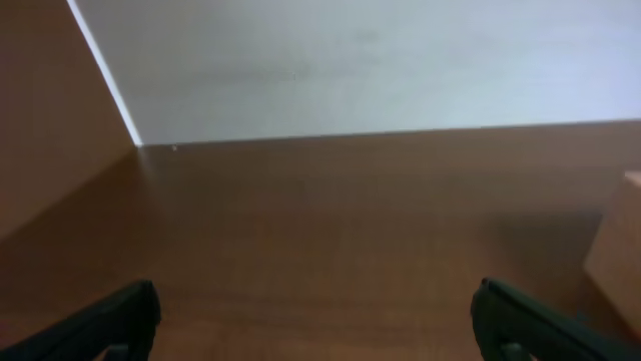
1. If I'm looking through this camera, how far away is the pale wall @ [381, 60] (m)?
It's roughly 0.551 metres from the lens.
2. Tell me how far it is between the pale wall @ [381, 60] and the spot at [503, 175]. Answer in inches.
~10.6 inches
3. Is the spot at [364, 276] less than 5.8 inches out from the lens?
No.
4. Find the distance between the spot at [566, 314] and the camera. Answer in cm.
It's about 25.6 centimetres away.
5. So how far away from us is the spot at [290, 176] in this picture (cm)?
Around 51.2 centimetres.
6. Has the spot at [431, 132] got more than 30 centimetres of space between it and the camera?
Yes.
